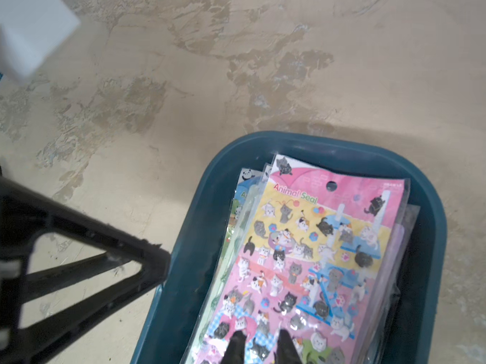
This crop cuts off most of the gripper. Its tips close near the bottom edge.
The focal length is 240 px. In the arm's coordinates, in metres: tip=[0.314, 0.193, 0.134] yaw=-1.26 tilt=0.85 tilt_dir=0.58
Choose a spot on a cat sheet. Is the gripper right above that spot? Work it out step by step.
Cat sheet: pixel (326, 252)
Where the gripper would land: (261, 349)
Gap right in the image ≈ 0.025 m
Gap up in the image ≈ 0.050 m
Image right, in the arm's axes = (cos(yaw), sin(yaw)) = (cos(-1.26), sin(-1.26)) = (0.306, -0.952)
Image up, in the arm's axes = (-sin(yaw), cos(yaw)) = (0.952, 0.306)
Move = gap right * image right + gap up * image up = 0.025 * (0.306, -0.952) + 0.050 * (0.952, 0.306) = (0.055, -0.009) m
New position = tip + move = (0.314, 0.193) + (0.055, -0.009) = (0.369, 0.184) m
Distance to move = sqrt(0.055^2 + (-0.009)^2) = 0.056 m
Lined up (within 0.02 m)? 0.056 >= 0.02, so no
